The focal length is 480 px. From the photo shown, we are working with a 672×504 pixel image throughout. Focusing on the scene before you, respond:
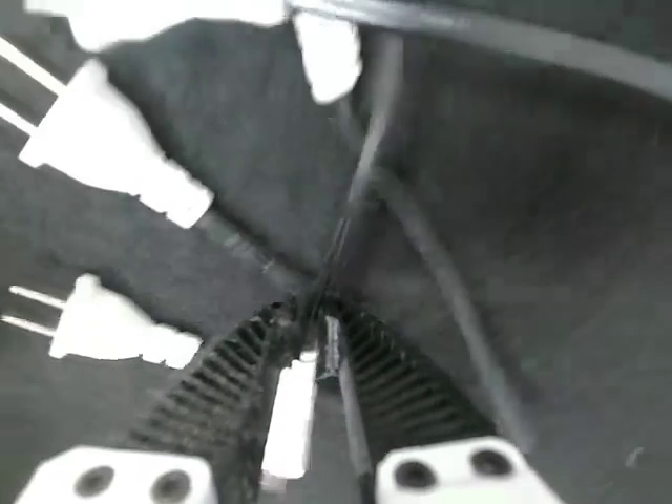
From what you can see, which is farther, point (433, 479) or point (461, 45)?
point (461, 45)

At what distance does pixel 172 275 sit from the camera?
13.5 cm

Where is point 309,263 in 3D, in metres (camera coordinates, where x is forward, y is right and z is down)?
(0.131, -0.006, 0.005)

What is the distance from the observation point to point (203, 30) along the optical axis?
0.323 feet

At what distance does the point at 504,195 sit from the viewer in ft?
0.384

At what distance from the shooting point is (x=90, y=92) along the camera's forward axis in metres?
0.101

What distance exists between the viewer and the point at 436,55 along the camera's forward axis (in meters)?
0.099

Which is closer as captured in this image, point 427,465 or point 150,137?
point 427,465

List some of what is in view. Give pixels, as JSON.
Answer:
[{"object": "thin black cord", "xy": [362, 167]}]

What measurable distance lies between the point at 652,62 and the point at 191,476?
0.378 feet

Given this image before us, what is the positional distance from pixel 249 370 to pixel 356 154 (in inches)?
2.14

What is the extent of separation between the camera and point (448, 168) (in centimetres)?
11.4

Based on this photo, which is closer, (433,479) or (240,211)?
(433,479)

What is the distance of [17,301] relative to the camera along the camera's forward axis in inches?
5.64

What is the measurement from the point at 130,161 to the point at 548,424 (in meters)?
0.157

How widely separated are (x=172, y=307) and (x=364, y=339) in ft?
0.207

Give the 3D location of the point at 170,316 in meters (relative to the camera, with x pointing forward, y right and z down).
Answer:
(0.144, -0.048, 0.022)

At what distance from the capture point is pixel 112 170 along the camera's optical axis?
0.365 ft
